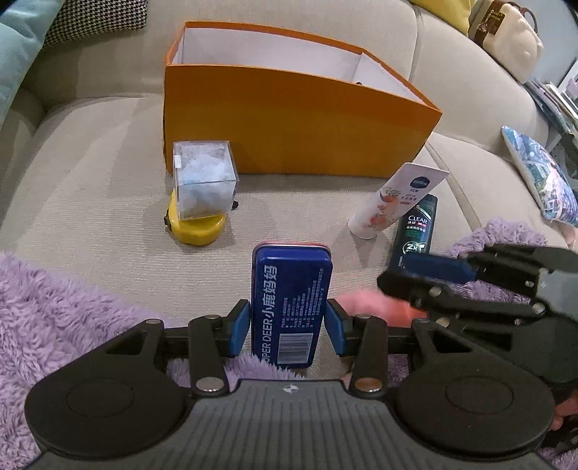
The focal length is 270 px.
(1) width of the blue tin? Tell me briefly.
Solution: roughly 3.7 centimeters
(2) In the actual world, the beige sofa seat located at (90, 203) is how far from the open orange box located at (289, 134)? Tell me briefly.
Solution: About 20.9 centimeters, straight-line.
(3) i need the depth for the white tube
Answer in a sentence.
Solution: I'd estimate 22.5 centimeters.
